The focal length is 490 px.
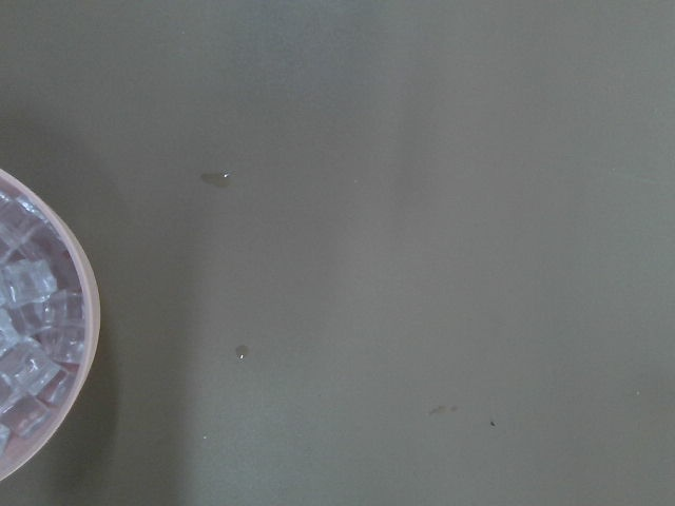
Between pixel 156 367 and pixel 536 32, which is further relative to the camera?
pixel 536 32

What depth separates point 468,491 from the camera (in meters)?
0.397

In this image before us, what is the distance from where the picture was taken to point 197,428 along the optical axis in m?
0.368

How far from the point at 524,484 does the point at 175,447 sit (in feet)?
0.928

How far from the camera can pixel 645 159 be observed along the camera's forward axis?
1.406 feet

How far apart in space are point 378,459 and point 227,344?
150 mm

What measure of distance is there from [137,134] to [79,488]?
10.44 inches

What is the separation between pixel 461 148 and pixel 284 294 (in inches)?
7.44

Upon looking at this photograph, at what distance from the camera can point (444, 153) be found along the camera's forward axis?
403mm

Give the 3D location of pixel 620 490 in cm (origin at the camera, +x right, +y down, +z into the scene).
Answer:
(24.2, 20.5, 41.6)

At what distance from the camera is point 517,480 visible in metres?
0.403

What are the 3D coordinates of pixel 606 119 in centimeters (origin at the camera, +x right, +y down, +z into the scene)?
(23.4, -11.5, 42.4)

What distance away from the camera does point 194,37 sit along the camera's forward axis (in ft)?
1.235

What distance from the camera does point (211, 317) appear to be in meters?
0.372

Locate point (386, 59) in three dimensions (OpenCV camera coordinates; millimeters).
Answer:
(39, -157, 398)

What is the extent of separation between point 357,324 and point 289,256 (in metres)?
0.076

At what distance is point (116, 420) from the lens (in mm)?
360

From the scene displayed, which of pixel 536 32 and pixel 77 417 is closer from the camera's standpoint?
pixel 77 417

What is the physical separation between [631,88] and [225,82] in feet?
1.147

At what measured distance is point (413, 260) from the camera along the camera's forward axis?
39.6 centimetres

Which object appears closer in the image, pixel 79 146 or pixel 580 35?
pixel 79 146
